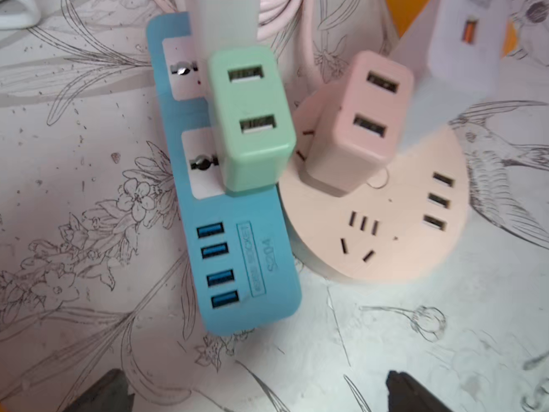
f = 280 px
[request] How far laterally do the gripper fingers have to travel to be aligned with the round socket at column 392, row 243? Round it. Don't use digits.
[reply] Right by seven centimetres
[request] The blue strip at column 249, row 259 within 4 centimetres of the fingers' ends?
[reply] No
[request] How much further along its pointing direction must the tool tip go to reach the level of the round socket at column 392, row 243? Round it. Don't use digits.
[reply] Six centimetres
